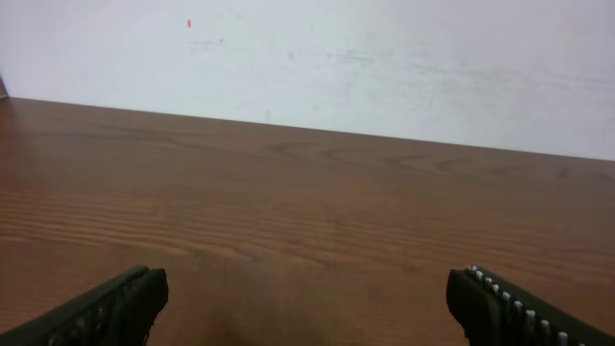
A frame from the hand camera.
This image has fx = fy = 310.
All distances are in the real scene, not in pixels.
From the spot at pixel (206, 15) to the spot at pixel (241, 328) it is 488 millimeters.
The camera's distance to the spot at pixel (149, 290) comes out to 84 millimeters.
The spot at pixel (544, 27) and the spot at pixel (157, 102) sit about 706 millimeters from each other.
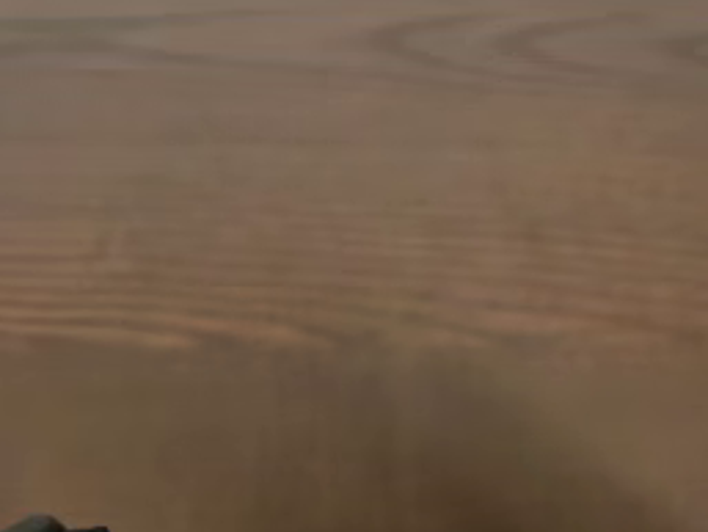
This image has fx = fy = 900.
From the spot at pixel (31, 428) to the spot at pixel (690, 169) it is 353 millimeters.
The camera's distance to the spot at pixel (406, 164) comes out to 506 millimeters.
The spot at pixel (53, 111) and the spot at pixel (359, 81) sit about 178 millimeters from each other.
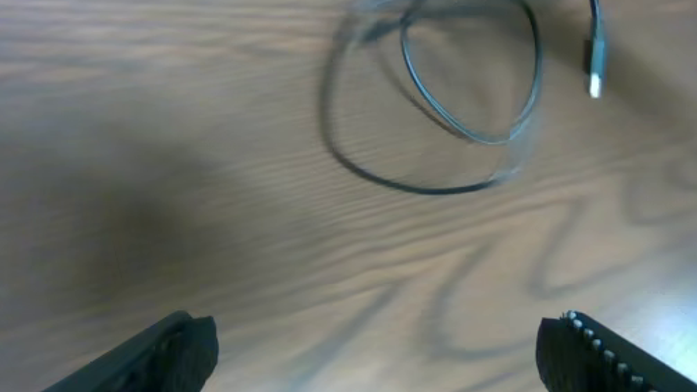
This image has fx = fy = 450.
From the spot at pixel (640, 273) to the spot at pixel (527, 378) it is 154 millimeters.
The camera's distance to the spot at pixel (578, 272) comes out to 336 millimeters.
The spot at pixel (679, 259) and the spot at pixel (654, 274) sit about 41 millimeters from each other.
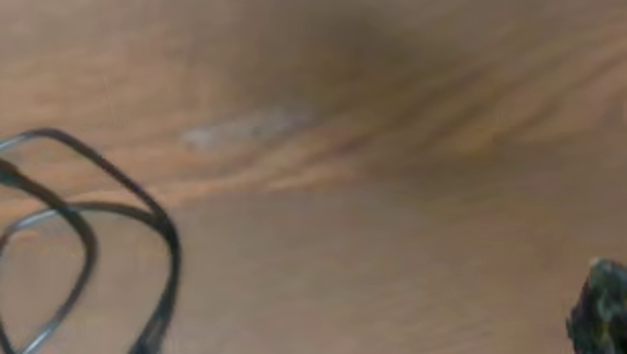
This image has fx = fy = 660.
From the spot at pixel (357, 330) to the spot at pixel (292, 104) it is 143 millimeters.
The camera's distance to the spot at pixel (147, 277) comes out to 393 millimeters.
The spot at pixel (121, 208) and the spot at pixel (147, 277) sit about 46 millimeters from each other.
